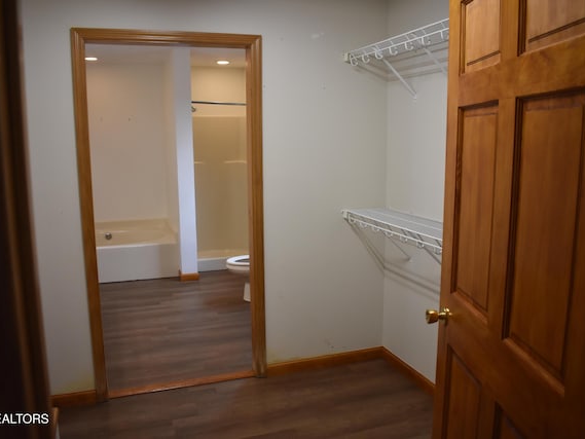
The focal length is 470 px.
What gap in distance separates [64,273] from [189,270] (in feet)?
8.52

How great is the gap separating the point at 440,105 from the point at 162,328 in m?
2.74

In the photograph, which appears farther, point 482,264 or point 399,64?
point 399,64

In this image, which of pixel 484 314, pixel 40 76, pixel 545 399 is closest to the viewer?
pixel 545 399

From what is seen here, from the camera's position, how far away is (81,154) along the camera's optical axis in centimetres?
255

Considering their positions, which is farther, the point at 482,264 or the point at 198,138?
the point at 198,138

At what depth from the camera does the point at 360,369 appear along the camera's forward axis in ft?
10.4

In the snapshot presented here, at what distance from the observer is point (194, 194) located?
17.5ft

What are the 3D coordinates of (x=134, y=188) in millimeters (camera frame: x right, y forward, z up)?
(-1949, 5797, 380)

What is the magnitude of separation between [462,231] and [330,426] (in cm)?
157

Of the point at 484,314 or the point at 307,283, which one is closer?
the point at 484,314

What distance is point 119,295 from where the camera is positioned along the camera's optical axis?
4.71m

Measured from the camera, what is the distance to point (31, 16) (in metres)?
2.40

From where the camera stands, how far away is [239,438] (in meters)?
2.42

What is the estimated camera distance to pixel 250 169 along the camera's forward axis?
290 centimetres

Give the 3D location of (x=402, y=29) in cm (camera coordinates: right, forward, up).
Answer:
(67, 288, 115)

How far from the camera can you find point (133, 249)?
514 centimetres

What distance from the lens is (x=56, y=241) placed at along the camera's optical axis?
2.59 meters

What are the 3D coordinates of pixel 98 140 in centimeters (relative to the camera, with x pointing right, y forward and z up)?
(-231, 560, 94)

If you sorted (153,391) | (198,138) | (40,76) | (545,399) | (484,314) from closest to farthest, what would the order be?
(545,399) → (484,314) → (40,76) → (153,391) → (198,138)

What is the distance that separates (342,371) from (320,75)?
192 centimetres

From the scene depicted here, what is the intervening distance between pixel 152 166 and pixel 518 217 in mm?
5242

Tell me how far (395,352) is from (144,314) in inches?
88.7
